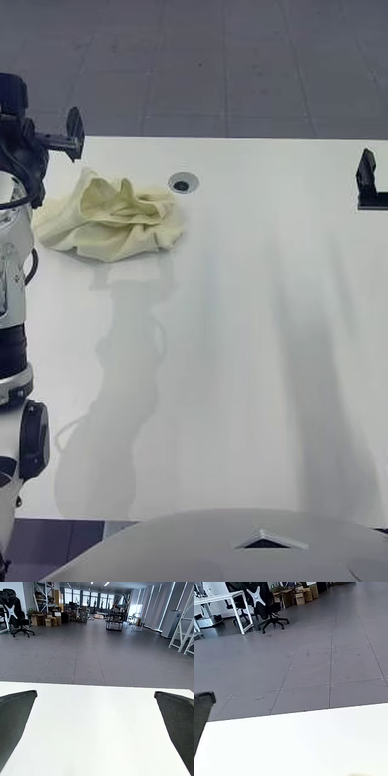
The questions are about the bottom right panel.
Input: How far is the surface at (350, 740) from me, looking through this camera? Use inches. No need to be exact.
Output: 14 inches
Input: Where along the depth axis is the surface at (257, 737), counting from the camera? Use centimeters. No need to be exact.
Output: 43 centimeters
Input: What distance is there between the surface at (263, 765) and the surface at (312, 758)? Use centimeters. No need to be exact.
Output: 8 centimeters
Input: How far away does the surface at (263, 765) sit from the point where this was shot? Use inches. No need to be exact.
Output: 14 inches
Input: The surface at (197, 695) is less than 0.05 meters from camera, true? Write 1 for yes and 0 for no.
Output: 0
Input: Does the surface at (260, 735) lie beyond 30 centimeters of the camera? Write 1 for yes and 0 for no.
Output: 1
